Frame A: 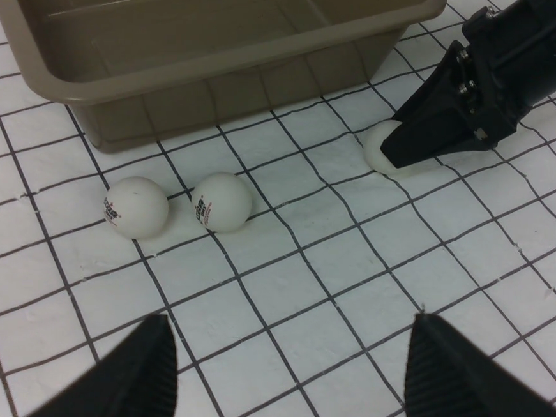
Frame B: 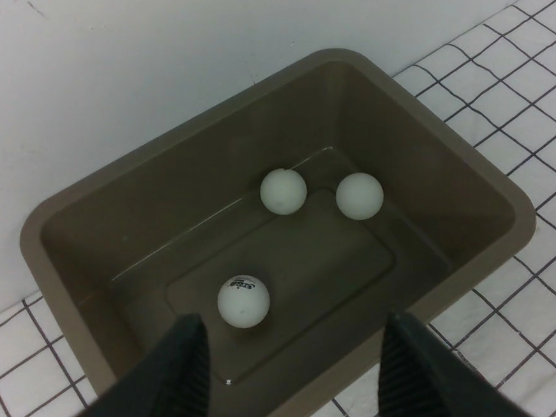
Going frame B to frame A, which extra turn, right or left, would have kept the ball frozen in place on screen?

Left.

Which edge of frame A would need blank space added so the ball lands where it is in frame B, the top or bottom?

Top.

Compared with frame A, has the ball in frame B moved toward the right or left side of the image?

Right.

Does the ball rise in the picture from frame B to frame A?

Yes.

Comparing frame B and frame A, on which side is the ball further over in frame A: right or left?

Left.

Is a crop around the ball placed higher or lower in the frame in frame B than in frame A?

Lower.

